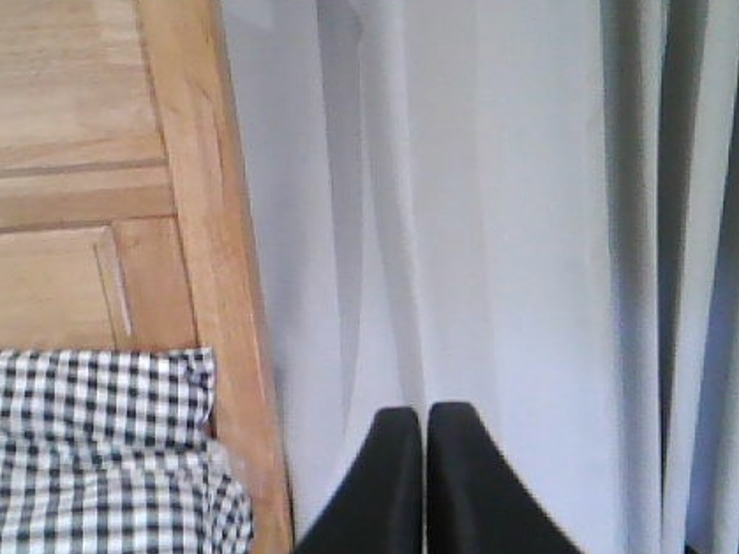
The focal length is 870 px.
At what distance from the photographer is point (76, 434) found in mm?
868

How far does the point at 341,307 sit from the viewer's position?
3.361 ft

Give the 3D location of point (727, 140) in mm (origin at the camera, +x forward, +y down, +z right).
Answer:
(1037, -166, 435)

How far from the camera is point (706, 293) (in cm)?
110.3

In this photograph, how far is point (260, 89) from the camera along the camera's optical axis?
0.952 metres

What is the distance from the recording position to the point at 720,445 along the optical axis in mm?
1225

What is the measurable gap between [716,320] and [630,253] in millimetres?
183

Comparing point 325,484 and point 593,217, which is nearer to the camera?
point 593,217

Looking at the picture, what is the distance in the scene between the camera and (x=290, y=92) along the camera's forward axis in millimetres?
959

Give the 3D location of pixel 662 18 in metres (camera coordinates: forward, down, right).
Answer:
(0.957, -0.290, 0.329)

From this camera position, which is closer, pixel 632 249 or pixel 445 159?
pixel 445 159

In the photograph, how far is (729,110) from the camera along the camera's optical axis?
3.347ft

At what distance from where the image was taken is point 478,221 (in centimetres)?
97.3

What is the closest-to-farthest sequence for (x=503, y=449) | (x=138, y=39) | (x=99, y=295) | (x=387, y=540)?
(x=387, y=540) → (x=138, y=39) → (x=99, y=295) → (x=503, y=449)

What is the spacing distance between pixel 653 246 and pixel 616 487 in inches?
11.73

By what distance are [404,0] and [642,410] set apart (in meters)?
0.632

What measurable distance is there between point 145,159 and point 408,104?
0.264 meters

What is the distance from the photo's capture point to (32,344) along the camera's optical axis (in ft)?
3.038

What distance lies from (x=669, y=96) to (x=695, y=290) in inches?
9.82

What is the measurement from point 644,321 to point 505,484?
1067 mm

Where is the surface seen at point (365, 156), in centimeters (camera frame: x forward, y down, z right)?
(96.1, -13.4, -0.3)

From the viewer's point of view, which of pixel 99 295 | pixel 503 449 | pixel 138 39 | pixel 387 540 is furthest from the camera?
pixel 503 449

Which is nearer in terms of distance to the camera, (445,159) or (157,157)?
(157,157)
